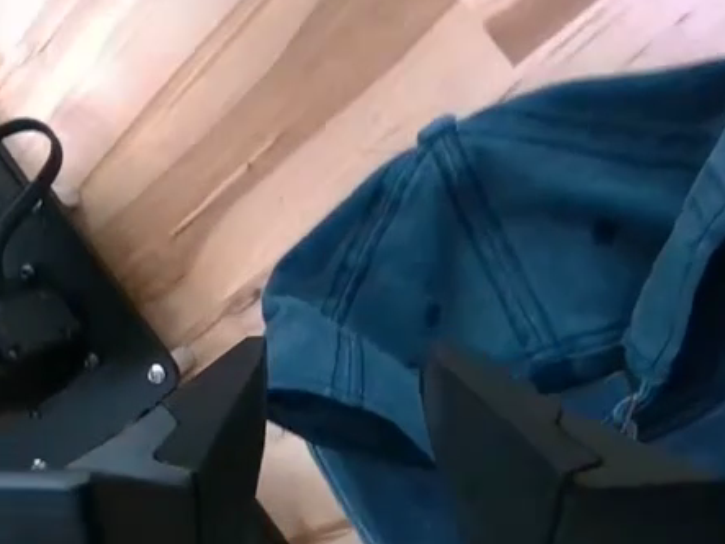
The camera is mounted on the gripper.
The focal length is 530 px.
(1) Relative to the camera, is the spot at [323, 482] farther off than the spot at [323, 97]? (yes/no)
Solution: yes
(2) Estimate depth: the hat seen at [563, 222]. Measure in cm. Leave out the unit.
Solution: 20.7
(3) Which is nearer to us in this shot, the spot at [283, 346] or the spot at [292, 84]?
Solution: spot at [283, 346]
(4) does the spot at [427, 231] sit further than 34 centimetres away from the lens
(yes/no)
Solution: no
(5) Going by depth from the camera, is the spot at [691, 77] the nearer one relative to the spot at [274, 469]? (yes/no)
Solution: yes
(6) How much distance lies between the hat seen at [563, 222] and the spot at [691, 77], point to point (cm)? Leave out the unit.
Solution: 5.9
(7) Distance, the spot at [292, 84] to the spot at [274, 469] (cm)? Leave out the unit.
Solution: 19.7
